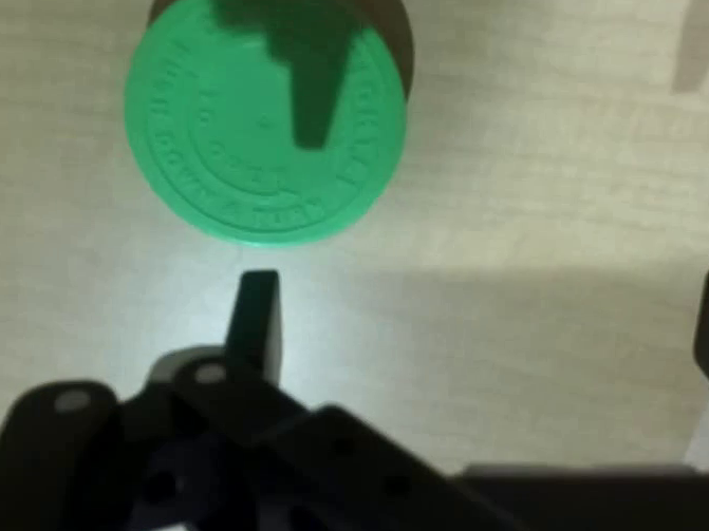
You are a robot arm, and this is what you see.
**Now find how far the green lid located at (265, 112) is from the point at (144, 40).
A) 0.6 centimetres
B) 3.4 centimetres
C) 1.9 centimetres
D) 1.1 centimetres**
B

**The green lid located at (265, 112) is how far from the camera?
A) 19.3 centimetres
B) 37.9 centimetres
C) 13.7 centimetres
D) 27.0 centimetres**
A

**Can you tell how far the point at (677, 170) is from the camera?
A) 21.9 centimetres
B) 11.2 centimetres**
A

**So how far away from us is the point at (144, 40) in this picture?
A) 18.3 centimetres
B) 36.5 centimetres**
A

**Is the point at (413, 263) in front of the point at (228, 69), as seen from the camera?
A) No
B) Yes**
A

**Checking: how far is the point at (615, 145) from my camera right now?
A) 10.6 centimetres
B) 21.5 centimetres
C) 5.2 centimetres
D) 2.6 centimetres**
B

